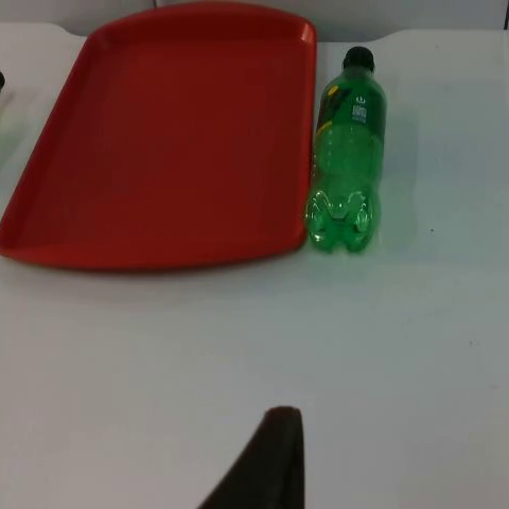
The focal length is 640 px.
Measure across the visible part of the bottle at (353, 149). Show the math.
Actual span ≈ 5.7 cm
Edge pixels: (314, 147), (382, 151)
Span in pixels = √((382 - 314)² + (151 - 147)²) = 68 px
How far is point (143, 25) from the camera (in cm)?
72.6
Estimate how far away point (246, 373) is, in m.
0.449
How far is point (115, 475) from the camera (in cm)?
40.7
